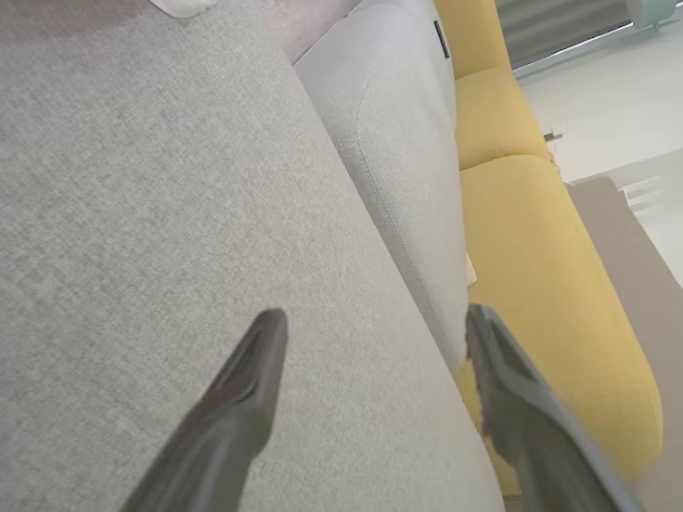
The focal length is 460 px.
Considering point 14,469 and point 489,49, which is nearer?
point 14,469

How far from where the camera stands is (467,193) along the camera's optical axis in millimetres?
1581

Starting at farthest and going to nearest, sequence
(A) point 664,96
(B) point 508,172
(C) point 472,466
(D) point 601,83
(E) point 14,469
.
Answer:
(D) point 601,83
(A) point 664,96
(B) point 508,172
(C) point 472,466
(E) point 14,469

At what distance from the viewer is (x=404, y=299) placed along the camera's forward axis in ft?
1.54

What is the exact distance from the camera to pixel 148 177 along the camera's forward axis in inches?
7.48

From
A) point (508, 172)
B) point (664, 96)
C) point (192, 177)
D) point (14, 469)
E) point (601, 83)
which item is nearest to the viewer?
point (14, 469)

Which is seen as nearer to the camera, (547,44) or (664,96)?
(664,96)

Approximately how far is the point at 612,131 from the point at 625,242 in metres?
0.91

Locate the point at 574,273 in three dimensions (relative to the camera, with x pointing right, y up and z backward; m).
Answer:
(0.564, -0.041, -1.056)

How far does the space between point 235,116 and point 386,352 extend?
207 mm

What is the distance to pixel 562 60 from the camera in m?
3.26

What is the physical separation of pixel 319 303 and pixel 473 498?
0.35m

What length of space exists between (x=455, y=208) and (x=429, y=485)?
31.90 inches

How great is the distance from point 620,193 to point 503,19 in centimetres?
228.5

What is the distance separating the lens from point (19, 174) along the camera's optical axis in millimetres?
144

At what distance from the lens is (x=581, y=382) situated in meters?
0.81

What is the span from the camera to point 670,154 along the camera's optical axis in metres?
1.79

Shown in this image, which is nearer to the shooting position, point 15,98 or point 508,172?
point 15,98

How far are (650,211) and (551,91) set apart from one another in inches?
52.46

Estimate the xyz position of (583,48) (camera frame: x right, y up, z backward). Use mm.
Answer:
(1787, 1540, -3278)

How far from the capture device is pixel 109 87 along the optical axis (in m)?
0.18

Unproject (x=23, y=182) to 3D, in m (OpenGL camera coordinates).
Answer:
(-0.097, 0.023, -0.145)

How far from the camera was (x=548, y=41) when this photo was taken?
343.2 centimetres
